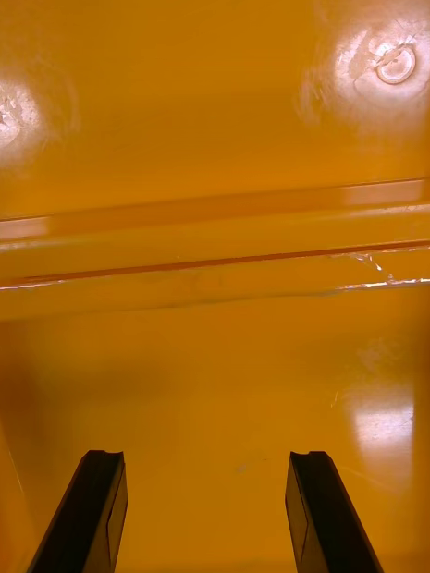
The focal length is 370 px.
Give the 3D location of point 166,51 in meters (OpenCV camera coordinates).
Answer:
(-0.023, -0.115, 0.175)

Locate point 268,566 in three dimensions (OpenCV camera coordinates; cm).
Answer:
(4.0, 21.0, 27.1)

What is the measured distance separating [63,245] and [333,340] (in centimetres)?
15.9

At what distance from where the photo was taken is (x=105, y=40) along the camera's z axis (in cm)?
17.4

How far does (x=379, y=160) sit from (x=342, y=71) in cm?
4.8

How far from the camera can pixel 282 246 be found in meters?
0.138

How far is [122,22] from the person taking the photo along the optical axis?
0.564ft

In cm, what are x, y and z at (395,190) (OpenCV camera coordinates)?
(8.6, -4.5, 17.3)

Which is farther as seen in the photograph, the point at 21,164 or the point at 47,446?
the point at 47,446

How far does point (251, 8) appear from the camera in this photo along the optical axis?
170mm

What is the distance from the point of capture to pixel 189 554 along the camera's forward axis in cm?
27.0

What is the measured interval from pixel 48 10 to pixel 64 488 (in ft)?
0.942

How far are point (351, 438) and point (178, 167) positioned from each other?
201 mm

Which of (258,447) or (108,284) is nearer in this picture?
(108,284)

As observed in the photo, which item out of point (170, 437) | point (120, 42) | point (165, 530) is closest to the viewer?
point (120, 42)

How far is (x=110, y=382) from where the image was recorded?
0.227 meters

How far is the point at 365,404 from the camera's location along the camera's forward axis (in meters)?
0.232

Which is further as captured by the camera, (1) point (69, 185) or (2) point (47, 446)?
(2) point (47, 446)

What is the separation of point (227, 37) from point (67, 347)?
19.1cm

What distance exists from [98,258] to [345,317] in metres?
0.146

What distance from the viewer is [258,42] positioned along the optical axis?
174 mm

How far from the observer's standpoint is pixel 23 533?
0.842 ft

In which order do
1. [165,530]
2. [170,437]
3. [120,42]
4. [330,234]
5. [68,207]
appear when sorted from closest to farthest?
[330,234] < [120,42] < [68,207] < [170,437] < [165,530]
